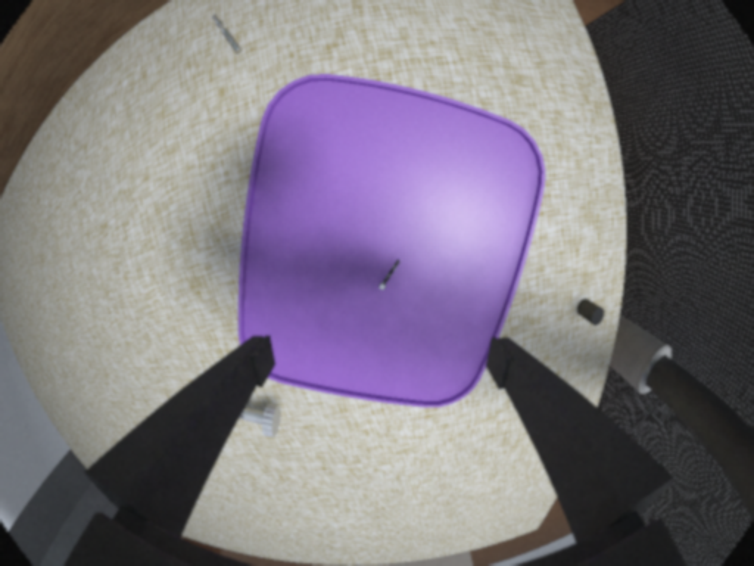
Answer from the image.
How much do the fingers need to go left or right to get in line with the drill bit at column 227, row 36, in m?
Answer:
left: 0.141 meters
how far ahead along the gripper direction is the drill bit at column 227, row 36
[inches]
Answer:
4.5 inches
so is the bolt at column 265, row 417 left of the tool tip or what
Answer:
yes
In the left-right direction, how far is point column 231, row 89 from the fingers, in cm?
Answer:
left: 13.2 centimeters
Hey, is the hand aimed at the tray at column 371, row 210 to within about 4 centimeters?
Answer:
no
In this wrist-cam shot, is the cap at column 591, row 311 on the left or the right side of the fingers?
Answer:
right
